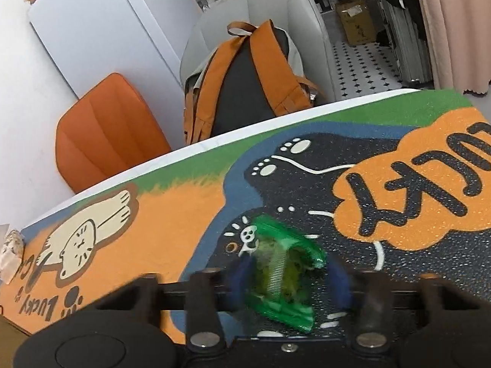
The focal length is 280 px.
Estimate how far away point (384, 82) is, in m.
1.708
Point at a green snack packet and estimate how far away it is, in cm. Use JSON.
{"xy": [284, 255], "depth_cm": 13.6}
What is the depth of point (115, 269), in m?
0.254
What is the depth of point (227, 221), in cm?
23.6
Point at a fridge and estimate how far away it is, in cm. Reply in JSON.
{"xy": [117, 9], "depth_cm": 70.3}
